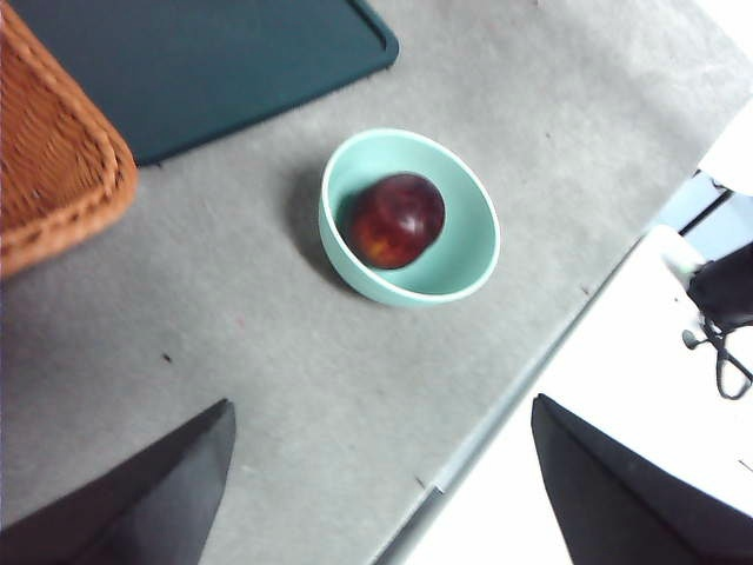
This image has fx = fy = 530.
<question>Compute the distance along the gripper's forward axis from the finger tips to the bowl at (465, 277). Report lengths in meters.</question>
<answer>Roughly 0.215 meters</answer>
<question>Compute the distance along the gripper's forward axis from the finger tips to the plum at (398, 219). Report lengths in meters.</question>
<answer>Roughly 0.211 meters</answer>
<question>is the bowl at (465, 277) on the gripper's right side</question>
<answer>Yes</answer>
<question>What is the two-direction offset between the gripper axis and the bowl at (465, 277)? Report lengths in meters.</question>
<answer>0.050 meters right; 0.045 meters down</answer>
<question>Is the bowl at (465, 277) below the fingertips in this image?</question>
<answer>No</answer>
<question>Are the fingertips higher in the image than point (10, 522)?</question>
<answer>Yes</answer>
